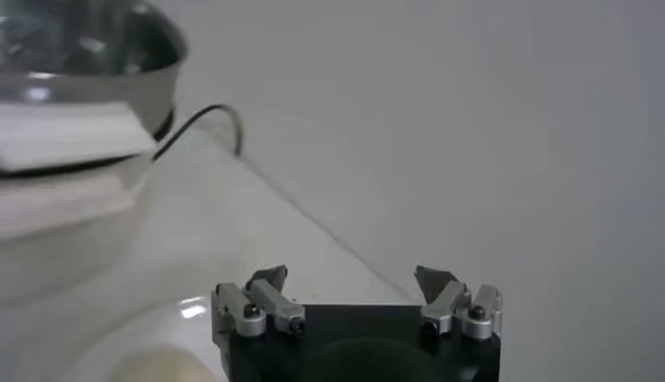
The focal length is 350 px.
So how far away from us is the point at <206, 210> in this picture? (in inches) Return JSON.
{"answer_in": 18}
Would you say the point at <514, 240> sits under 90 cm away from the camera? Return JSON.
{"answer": true}
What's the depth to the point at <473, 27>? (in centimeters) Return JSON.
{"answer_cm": 38}
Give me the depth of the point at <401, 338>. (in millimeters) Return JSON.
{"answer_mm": 142}
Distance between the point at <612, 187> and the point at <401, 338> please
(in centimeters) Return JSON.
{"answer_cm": 33}
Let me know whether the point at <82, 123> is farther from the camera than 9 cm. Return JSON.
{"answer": true}
